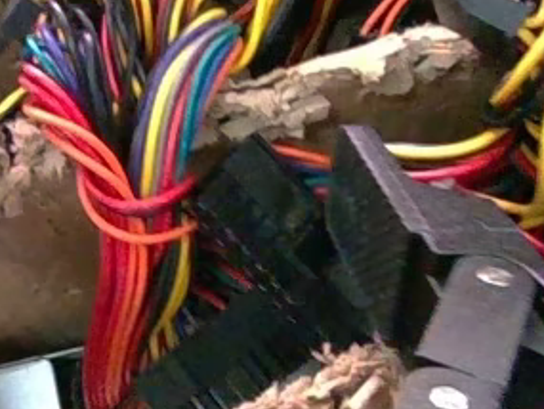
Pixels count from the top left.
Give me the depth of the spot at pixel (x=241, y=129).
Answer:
16.3 cm
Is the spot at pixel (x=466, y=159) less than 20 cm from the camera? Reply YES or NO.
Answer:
YES
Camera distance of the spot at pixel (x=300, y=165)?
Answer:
16.8 cm
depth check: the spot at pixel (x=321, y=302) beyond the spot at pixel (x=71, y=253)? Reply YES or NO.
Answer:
NO
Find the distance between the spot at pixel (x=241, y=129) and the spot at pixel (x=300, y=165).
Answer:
1.4 cm
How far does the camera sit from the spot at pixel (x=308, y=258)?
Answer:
16.8 cm
